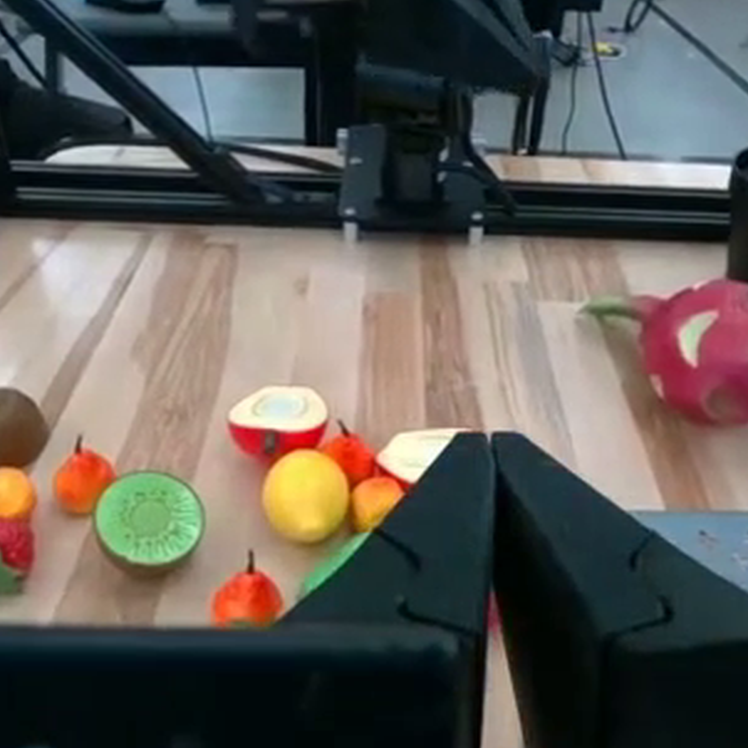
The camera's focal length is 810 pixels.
Does the halved kiwi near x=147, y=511 need moving right or left to be centred horizontally in the frame?
Right.
Is the halved kiwi too big across to fit between gripper fingers set to 0.1 m? Write 1 for yes and 0 for no.
0
